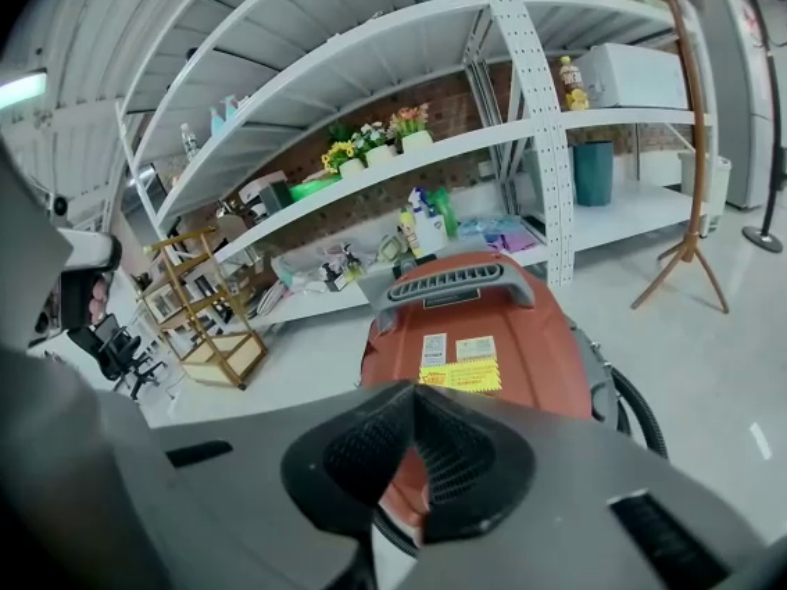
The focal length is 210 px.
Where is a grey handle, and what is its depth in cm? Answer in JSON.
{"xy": [446, 285], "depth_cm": 17.5}
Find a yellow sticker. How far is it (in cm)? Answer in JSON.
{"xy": [474, 376], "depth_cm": 14.8}
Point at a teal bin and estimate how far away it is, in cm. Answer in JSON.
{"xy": [594, 160], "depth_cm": 67.1}
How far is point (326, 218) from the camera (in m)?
1.383
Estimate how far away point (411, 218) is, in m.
0.887
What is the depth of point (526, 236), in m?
0.734
